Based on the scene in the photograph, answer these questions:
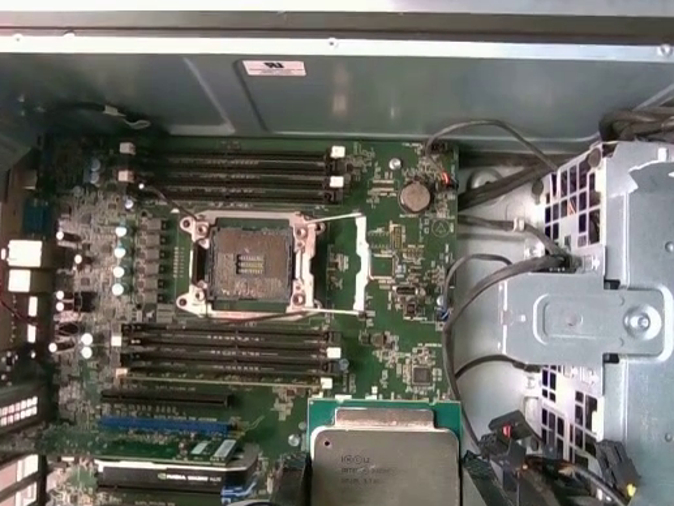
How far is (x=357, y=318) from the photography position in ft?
1.182

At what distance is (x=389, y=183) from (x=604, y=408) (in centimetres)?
19.3

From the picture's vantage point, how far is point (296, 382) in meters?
0.356

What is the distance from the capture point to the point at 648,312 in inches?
10.97

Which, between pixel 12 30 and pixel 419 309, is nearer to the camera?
pixel 12 30

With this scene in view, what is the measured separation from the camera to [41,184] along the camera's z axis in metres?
0.360

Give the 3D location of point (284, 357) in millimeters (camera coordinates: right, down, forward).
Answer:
(-36, 73, 354)

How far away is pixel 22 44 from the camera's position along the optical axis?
0.733ft

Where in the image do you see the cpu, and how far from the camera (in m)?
[383, 492], 0.147 m

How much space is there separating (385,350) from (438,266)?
69 millimetres

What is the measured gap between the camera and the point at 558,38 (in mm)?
221

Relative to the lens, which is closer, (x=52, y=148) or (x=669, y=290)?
(x=669, y=290)

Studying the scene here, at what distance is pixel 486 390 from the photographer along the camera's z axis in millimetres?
366

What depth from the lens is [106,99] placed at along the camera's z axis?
317 millimetres

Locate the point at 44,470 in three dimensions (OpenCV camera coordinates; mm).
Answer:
(-209, 155, 356)

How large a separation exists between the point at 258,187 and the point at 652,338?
10.14 inches

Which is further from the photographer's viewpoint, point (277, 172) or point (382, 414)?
point (277, 172)

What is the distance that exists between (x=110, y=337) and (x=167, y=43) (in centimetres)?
22.3
